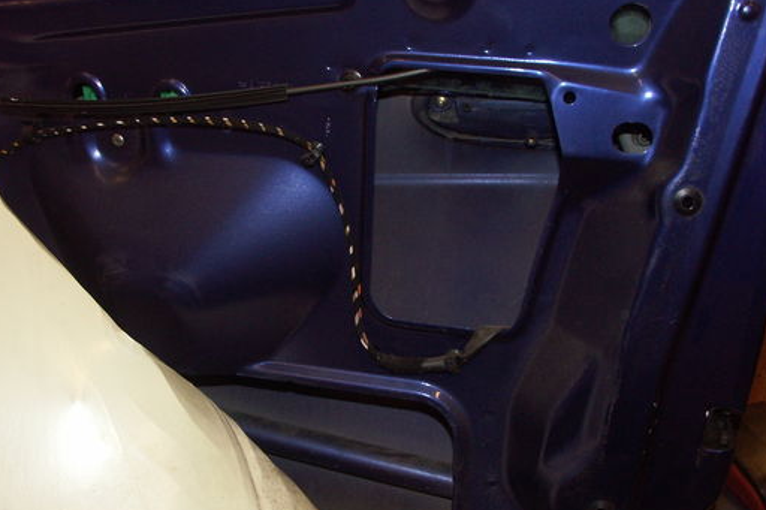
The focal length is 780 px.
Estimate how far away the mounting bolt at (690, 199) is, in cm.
66.0
